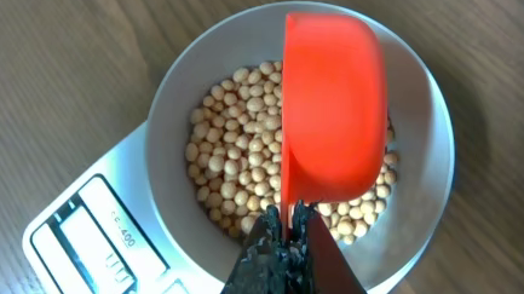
Query: What's the physical length of the scoop? In centimeters, please. A rough figure will do. Just the number.
Result: 6
Query: Compute the depth of the scoop in camera coordinates. In centimeters, please. A rough figure will do. Just the number.
Result: 11
Query: How far is the bowl from me, looking through this camera? In centimeters, please. A rough figure will do. Just the number.
Result: 18
Query: I need the width of the scoop. In centimeters, please. A rough figure will do. Just the number.
Result: 3
Query: Using depth, how far is the scoop @ (x=335, y=105) from the bowl @ (x=241, y=42)? In centimeters, please. A rough figure will do. Just the number.
Result: 9
